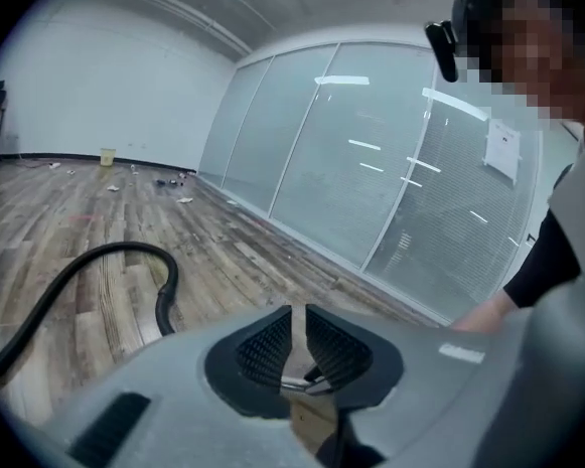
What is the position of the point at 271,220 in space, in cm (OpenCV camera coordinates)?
(-22.9, -14.2, 163.5)

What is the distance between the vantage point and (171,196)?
1215 mm

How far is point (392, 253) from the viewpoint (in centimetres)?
103.2

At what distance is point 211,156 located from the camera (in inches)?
92.44

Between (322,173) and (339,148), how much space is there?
26.8cm

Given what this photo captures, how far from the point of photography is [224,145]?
2.138 m

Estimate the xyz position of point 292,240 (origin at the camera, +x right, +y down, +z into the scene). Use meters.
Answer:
(0.000, 0.055, 1.385)

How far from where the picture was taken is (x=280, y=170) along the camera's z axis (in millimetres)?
1546

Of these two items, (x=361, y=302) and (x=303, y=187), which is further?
(x=303, y=187)

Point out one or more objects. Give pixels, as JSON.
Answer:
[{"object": "glass partition", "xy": [371, 160]}]

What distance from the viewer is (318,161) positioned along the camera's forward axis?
51.47 inches

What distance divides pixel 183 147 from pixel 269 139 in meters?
1.963

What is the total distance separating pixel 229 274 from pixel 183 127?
3.071 m

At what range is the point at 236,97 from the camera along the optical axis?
1976 millimetres

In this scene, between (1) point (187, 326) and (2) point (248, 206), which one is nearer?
(1) point (187, 326)

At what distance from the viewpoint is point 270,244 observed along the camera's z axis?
3.714 ft

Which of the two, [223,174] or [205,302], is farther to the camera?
[223,174]

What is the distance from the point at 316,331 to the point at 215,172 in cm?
275.1
